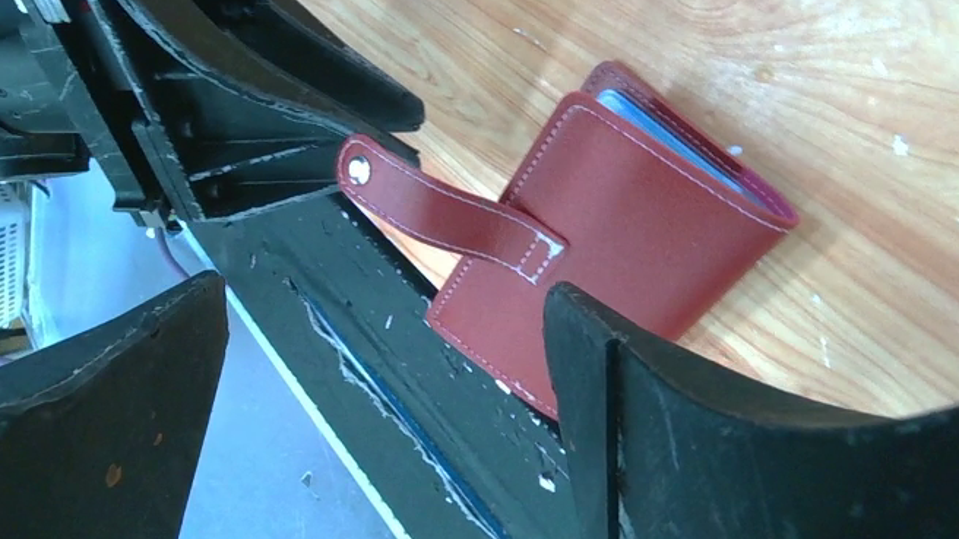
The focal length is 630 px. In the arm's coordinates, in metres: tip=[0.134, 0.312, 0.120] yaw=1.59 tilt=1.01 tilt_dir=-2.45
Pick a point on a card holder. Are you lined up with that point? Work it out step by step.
Card holder: pixel (632, 222)
Where the gripper would land, going straight down: (544, 243)
Gap right in the image: about 0.025 m
Gap up in the image: about 0.009 m
Image right, in the arm's axes = (cos(yaw), sin(yaw)) = (cos(1.59), sin(1.59)) = (-0.019, 1.000)
Image up, in the arm's axes = (-sin(yaw), cos(yaw)) = (-1.000, -0.019)
Move = gap right * image right + gap up * image up = 0.025 * (-0.019, 1.000) + 0.009 * (-1.000, -0.019) = (-0.009, 0.025) m
New position = tip + move = (0.134, 0.312) + (-0.009, 0.025) = (0.125, 0.337) m
Length of the move = sqrt((-0.009)^2 + 0.025^2) = 0.027 m
Lined up (within 0.02 m)? 0.027 >= 0.02, so no
